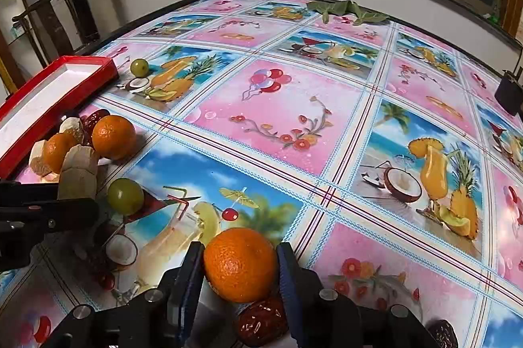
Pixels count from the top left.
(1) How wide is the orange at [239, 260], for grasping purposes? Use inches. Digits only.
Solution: 1.3
